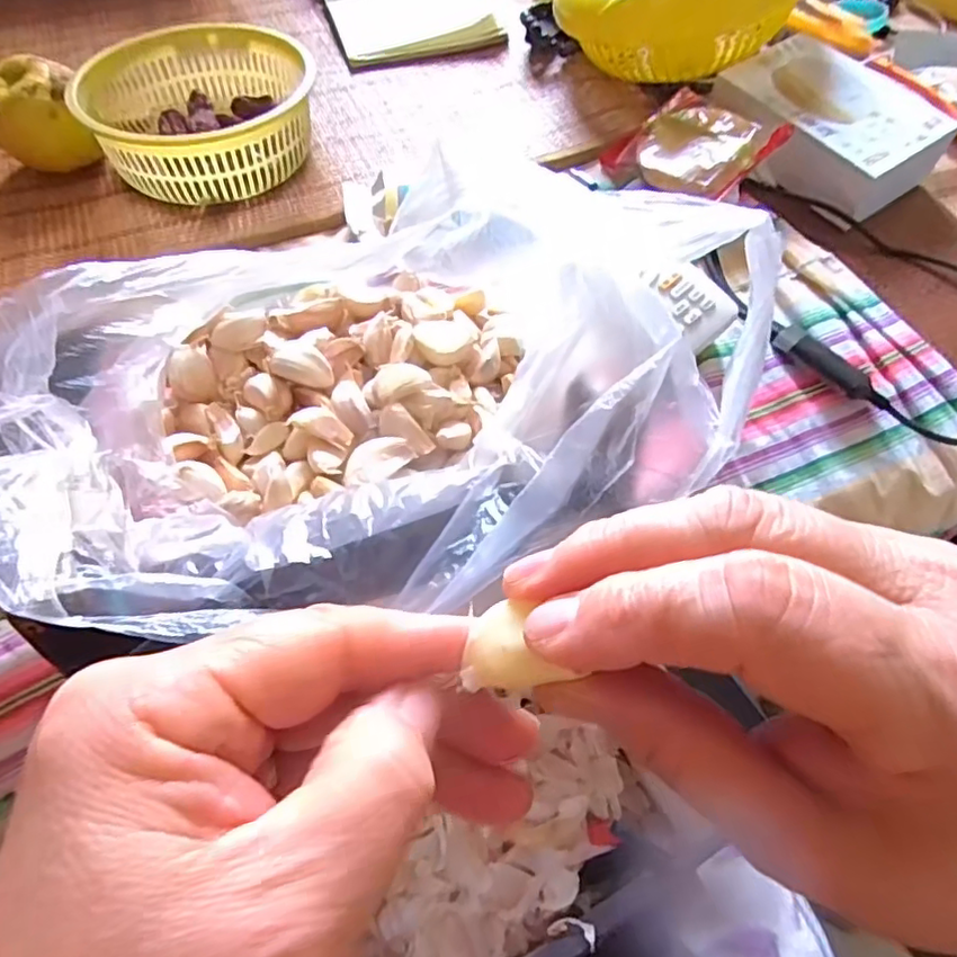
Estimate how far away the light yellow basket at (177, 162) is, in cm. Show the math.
Edge pixels: (65, 105), (309, 105)
Real size ~ 16.8 cm
Apparent size = 309 - 65 = 244 px
Focal length ~ 670 px
Distance = focal length * real size / apparent size = 670 * 16.8 / 244 = 46.1 cm
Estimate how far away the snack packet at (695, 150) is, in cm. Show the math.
Edge pixels: (601, 164), (791, 126)
Real size ~ 13.0 cm
Apparent size = sqrt((791 - 601)**2 + (164 - 126)**2) = 194 px
Distance = focal length * real size / apparent size = 670 * 13.0 / 194 = 44.9 cm
